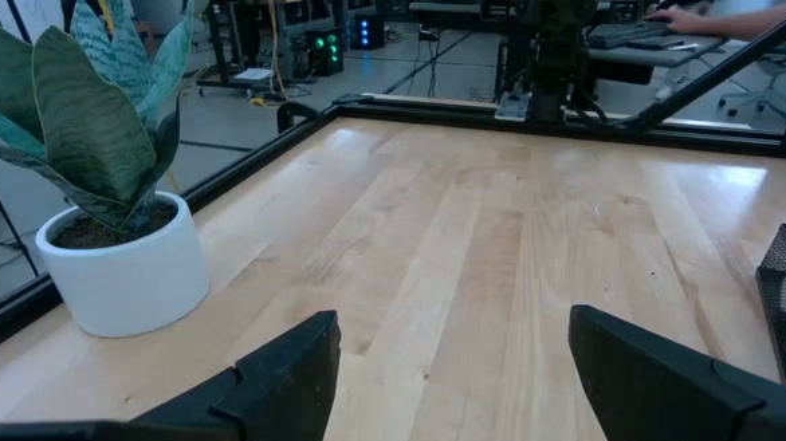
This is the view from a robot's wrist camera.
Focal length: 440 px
Question: Please say if the plant at (74, 91) is on the left or right of the tool.
Answer: left

Question: How far above or below the gripper's pointing line does the plant at (74, 91) sit in the in-hand camera in cm? Leave out the unit. Use signs: + is down.
Answer: -5.4

Question: Let me know the depth of the plant at (74, 91). I need it in cm. Leave out the unit.
Answer: 21.5

